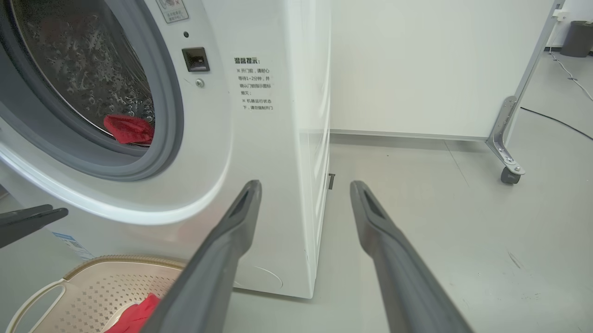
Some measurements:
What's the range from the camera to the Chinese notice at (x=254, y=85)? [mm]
About 187 mm
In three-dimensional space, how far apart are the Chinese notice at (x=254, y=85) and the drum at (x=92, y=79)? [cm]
About 50.1 cm
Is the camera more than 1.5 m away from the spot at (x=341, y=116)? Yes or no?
No
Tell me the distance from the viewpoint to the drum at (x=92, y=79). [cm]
About 46.7 cm
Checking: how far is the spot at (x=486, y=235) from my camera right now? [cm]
About 53.9 cm
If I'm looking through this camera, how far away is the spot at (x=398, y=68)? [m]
About 0.681 m
